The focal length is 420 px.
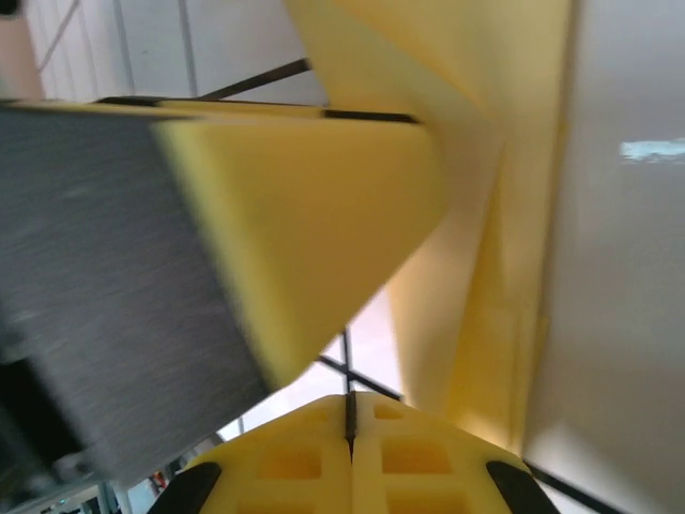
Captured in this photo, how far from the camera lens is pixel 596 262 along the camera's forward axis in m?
0.077

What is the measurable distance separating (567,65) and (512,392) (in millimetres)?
68

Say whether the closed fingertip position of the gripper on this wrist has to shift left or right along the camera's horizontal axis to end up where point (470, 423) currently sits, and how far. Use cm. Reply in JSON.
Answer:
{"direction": "right", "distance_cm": 3.1}

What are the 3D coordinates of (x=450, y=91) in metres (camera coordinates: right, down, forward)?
(0.024, -0.037, 0.092)

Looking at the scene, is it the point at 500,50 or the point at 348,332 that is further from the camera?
the point at 348,332

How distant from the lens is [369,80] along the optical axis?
0.111m

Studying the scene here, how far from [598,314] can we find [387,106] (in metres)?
0.068

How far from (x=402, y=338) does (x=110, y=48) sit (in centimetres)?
29.3

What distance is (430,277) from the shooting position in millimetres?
108

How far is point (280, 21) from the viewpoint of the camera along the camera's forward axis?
13.4 centimetres

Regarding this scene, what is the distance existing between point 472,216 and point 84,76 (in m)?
0.401

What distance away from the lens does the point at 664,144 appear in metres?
0.066

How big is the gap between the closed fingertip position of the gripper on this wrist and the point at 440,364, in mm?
31

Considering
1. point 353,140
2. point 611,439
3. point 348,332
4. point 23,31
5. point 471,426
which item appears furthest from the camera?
point 23,31

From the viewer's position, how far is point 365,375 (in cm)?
13.9

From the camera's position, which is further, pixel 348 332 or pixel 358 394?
pixel 348 332

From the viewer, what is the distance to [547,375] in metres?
0.089

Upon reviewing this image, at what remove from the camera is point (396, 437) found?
7.0 cm

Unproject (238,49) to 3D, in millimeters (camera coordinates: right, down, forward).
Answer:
(-39, -80, 158)

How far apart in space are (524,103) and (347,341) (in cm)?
9.1

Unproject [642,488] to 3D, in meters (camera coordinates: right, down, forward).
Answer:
(0.057, 0.043, 0.079)

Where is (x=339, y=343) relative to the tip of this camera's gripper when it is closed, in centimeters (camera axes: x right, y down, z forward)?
(-0.3, -0.6, 5.3)

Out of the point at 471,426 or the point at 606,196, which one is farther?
the point at 471,426

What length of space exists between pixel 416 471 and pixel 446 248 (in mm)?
51

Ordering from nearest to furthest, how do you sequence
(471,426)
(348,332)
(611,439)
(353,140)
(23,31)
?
(353,140), (611,439), (471,426), (348,332), (23,31)

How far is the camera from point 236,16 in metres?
0.154

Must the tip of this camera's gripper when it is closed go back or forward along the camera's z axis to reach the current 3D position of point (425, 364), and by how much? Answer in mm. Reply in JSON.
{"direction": "forward", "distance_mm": 23}
